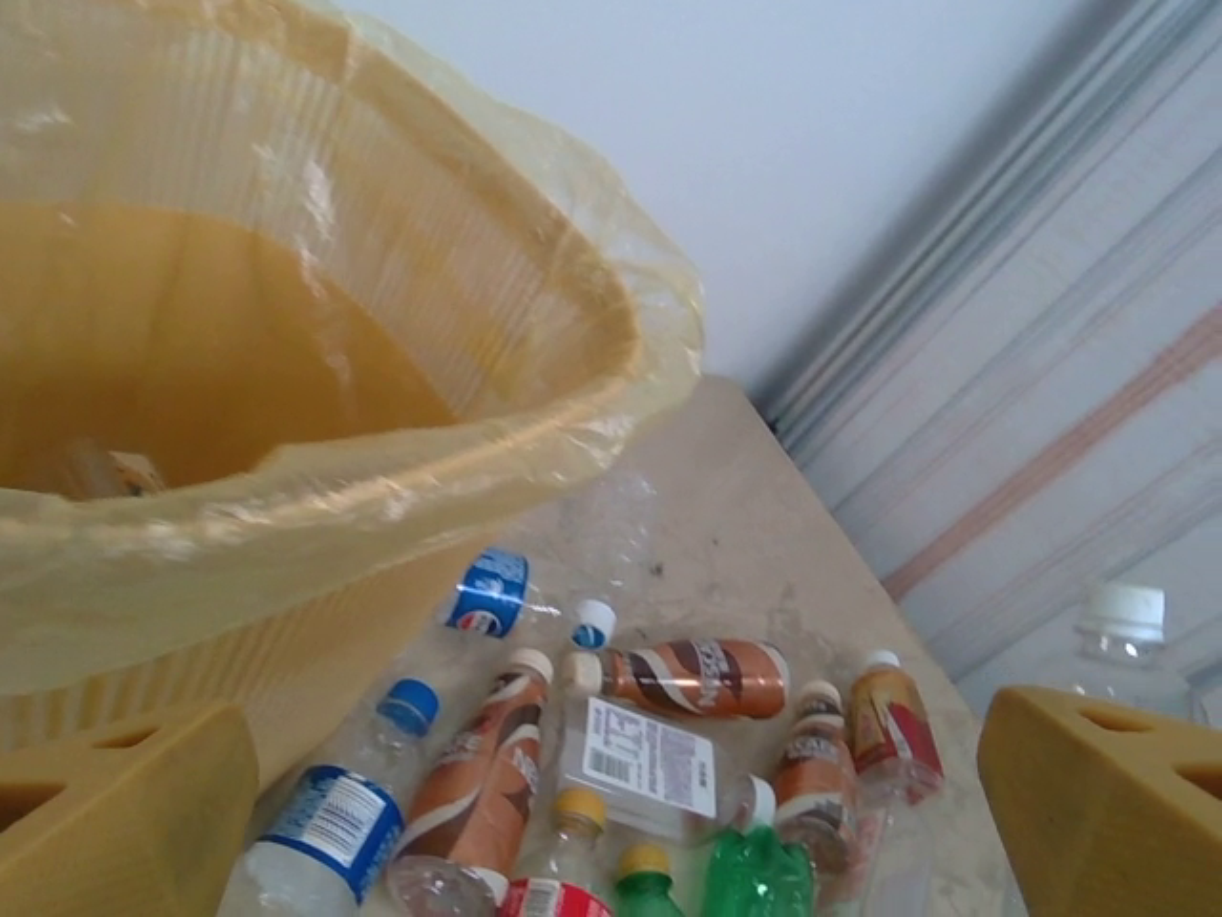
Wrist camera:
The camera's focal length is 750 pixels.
**Question:** From the camera's view, would pushing the blue cap at 409,705 on its right side make it slide toward the white cap at 1121,610?
**Answer:** No

**Question:** If the white cap at 1121,610 were in the middle of the frame, which direction, left or right, would the camera turn to put the blue cap at 409,705 there instead?
**Answer:** Left

**Question:** If the bin at 312,277 were knocked straight sideways toward the closer of the photo's left and right edges, which edge would it head for, right or left?
**Answer:** Left

**Question:** Rebuilding this photo as paper cutout layers, should the white cap at 1121,610 be placed in front of the blue cap at 409,705?
**Answer:** No

